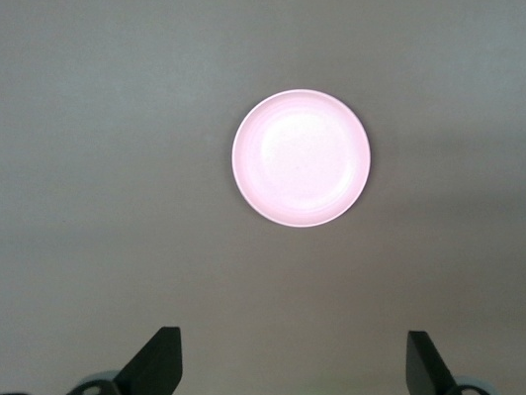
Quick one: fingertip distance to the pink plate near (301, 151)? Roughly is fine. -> 0.42 metres.
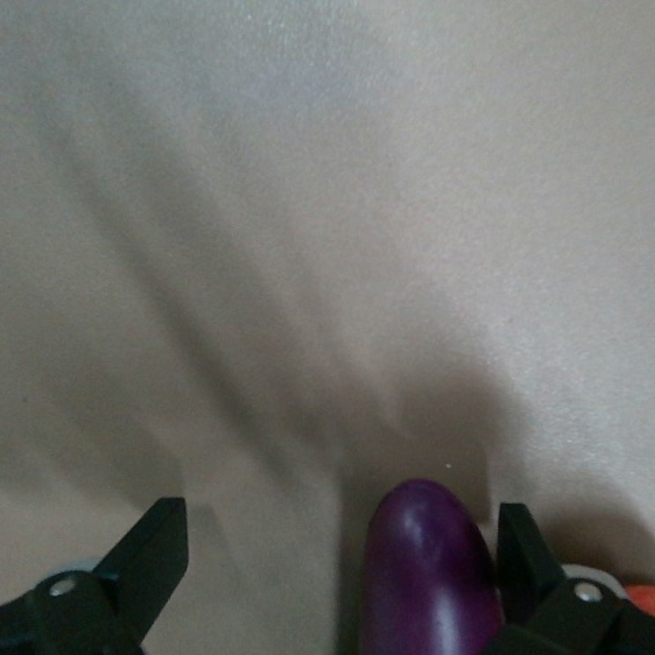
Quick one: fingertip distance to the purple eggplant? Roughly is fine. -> 0.05 metres.
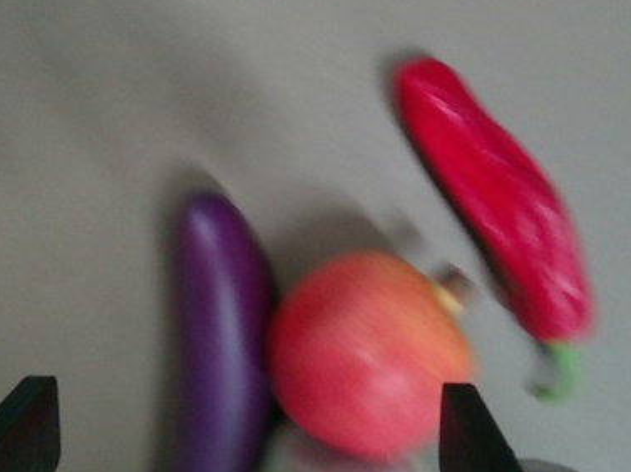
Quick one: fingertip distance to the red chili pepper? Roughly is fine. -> 0.14 metres.
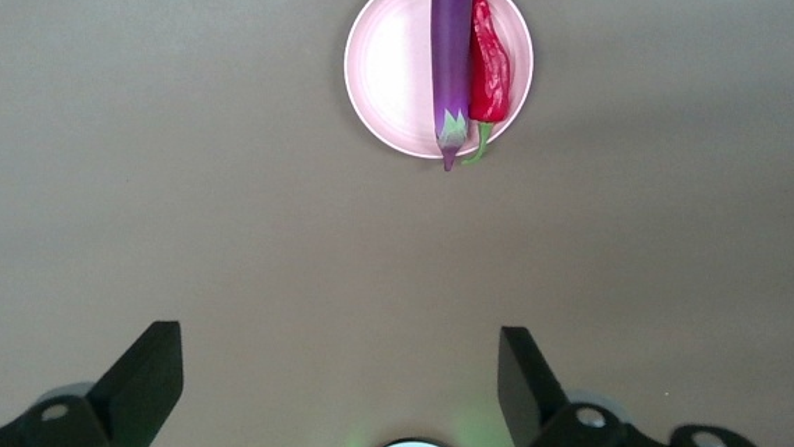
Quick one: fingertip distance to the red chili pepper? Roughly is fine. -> 0.43 metres.
